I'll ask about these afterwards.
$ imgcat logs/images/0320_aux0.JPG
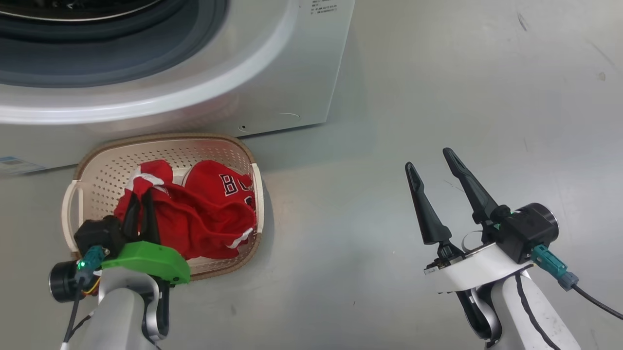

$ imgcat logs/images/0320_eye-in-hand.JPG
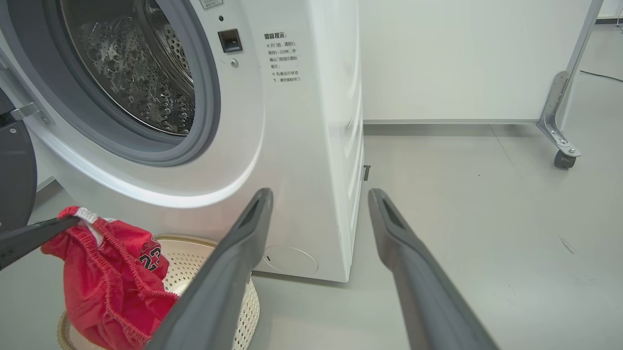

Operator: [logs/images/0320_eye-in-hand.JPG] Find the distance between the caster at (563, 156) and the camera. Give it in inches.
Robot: 25.2 inches.
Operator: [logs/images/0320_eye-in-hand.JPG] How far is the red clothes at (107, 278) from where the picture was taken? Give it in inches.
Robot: 9.5 inches.
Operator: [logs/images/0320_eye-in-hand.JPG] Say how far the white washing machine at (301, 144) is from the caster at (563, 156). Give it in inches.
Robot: 30.7 inches.
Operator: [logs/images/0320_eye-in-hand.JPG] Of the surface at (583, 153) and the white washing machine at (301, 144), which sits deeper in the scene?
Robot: The surface at (583, 153).
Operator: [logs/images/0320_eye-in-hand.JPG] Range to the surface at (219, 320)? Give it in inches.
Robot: 2.2 inches.
